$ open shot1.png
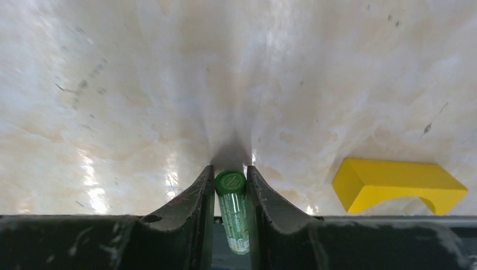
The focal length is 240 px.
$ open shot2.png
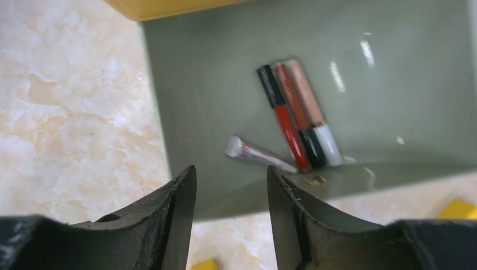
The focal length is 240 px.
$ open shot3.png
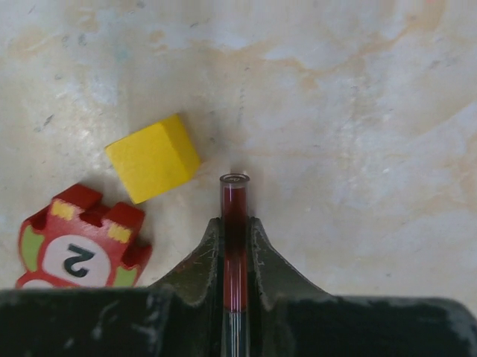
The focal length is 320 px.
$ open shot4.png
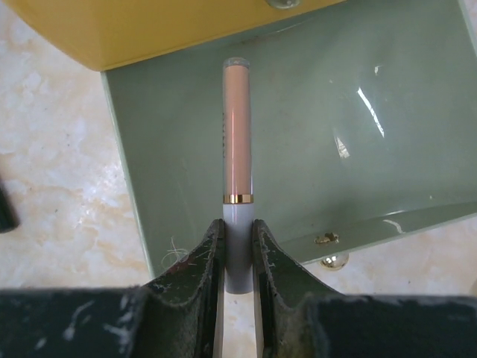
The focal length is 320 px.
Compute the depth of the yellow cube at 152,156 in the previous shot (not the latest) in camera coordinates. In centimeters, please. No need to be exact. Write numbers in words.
twelve centimetres
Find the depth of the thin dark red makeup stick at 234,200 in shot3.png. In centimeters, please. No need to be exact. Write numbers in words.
fourteen centimetres
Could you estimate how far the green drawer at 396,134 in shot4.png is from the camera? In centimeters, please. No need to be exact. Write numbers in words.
twenty-four centimetres
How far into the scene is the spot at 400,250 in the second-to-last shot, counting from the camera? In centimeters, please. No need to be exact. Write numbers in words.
fifteen centimetres
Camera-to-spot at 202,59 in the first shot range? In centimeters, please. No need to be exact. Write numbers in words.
eleven centimetres
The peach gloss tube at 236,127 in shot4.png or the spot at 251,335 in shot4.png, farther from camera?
the spot at 251,335 in shot4.png
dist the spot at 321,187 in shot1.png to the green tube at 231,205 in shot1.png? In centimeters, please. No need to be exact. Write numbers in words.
seven centimetres
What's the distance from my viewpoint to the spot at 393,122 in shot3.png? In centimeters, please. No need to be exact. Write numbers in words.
fourteen centimetres
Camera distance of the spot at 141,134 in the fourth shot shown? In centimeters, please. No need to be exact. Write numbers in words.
twenty centimetres
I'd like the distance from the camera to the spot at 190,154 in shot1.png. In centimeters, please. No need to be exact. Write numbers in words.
fourteen centimetres
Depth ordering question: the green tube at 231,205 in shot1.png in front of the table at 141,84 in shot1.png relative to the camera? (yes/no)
no
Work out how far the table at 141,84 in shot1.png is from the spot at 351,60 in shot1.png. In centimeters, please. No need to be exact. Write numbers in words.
ten centimetres
